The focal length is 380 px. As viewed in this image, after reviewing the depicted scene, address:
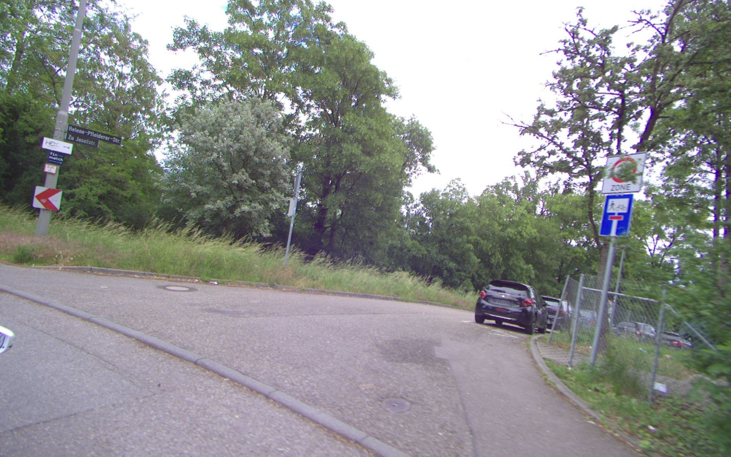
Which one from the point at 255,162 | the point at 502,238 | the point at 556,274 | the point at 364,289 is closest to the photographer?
the point at 364,289

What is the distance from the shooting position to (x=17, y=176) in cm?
1673

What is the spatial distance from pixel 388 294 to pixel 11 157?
16.5m

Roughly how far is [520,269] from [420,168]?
2002cm

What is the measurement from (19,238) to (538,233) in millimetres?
41625

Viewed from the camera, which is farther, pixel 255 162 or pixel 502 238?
pixel 502 238

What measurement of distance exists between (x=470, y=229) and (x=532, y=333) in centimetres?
2447

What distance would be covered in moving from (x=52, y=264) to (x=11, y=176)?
504 inches

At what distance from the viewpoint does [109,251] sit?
8.92 metres

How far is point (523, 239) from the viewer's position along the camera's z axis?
3732cm

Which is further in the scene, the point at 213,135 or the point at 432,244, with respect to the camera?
the point at 432,244

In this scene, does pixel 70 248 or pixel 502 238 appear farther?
pixel 502 238

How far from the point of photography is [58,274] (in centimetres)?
744

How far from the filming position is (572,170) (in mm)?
9893

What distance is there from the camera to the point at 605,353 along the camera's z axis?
8.51m

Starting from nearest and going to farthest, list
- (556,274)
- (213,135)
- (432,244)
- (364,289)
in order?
(364,289) < (213,135) < (432,244) < (556,274)

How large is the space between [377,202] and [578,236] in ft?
114

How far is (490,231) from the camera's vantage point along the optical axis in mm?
37171

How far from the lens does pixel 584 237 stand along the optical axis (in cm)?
4533

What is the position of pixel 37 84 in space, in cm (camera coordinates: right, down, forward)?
(-1273, -573, 1452)

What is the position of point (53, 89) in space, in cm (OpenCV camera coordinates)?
(-1247, -573, 1496)

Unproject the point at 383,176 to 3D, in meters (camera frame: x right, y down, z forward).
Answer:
(0.84, -3.07, 19.31)

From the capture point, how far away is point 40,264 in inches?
312
